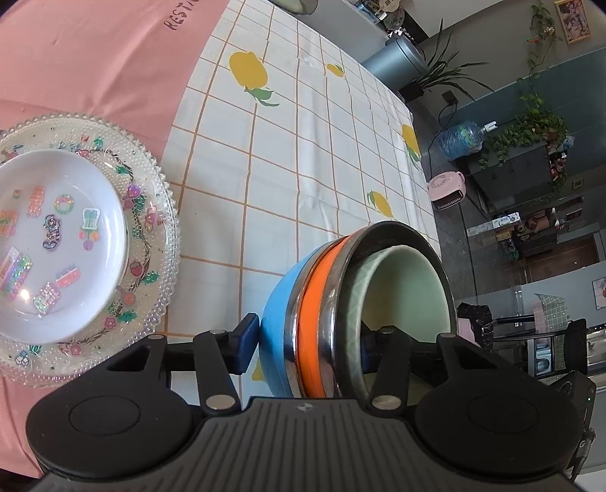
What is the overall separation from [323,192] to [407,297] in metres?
0.137

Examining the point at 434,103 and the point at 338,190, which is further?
the point at 434,103

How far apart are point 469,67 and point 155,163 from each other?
7.359ft

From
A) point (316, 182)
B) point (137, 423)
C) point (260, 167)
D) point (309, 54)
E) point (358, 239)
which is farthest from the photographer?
point (309, 54)

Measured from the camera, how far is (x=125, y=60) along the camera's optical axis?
0.155 m

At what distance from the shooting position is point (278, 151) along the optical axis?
0.791 feet

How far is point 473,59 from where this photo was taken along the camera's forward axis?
4.505 ft

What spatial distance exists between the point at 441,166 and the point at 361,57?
1092 millimetres

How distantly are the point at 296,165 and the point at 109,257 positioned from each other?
182 millimetres

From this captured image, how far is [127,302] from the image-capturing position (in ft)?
0.402

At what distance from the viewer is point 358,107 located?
374 millimetres

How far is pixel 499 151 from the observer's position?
1.992m

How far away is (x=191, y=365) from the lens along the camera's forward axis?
0.085m

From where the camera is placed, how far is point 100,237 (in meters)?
0.117

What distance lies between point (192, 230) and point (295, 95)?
0.206 metres

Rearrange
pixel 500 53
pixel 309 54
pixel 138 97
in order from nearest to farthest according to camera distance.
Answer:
pixel 138 97, pixel 309 54, pixel 500 53

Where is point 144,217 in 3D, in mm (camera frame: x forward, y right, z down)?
(139, -89, -20)

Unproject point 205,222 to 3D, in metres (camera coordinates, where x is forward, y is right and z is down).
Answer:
(0.179, -0.065, -0.020)

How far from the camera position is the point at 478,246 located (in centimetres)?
213.6

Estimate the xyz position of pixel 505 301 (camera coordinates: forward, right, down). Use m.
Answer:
(2.642, 2.337, 0.557)

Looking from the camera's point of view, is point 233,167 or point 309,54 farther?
point 309,54

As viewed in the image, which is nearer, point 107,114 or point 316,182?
point 107,114

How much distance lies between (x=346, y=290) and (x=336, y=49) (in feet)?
1.588
